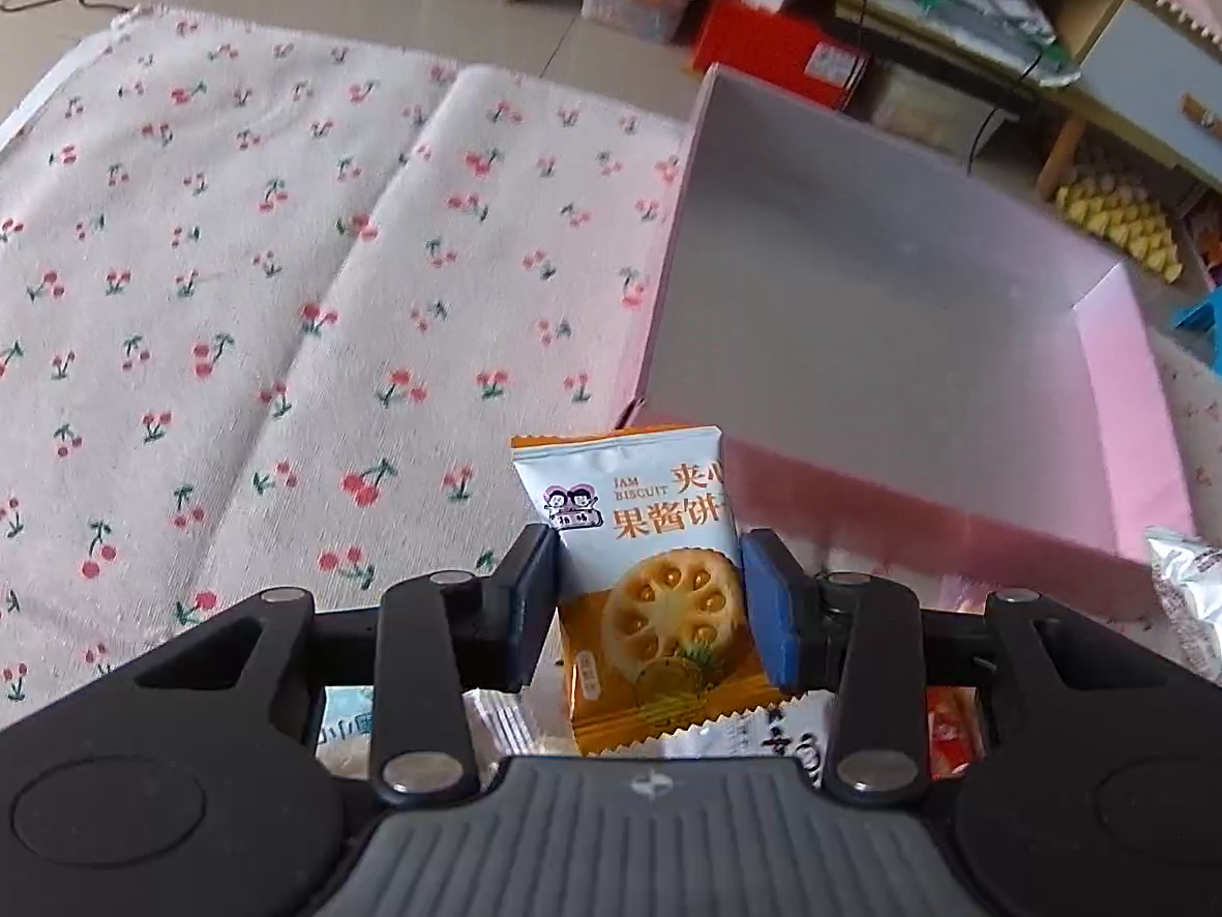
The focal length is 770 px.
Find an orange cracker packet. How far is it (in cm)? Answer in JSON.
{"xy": [657, 642], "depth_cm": 13.5}
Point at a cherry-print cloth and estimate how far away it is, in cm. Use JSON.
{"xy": [238, 329], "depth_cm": 23.9}
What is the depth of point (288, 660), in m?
0.077
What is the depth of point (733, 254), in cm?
32.6
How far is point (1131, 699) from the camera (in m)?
0.063
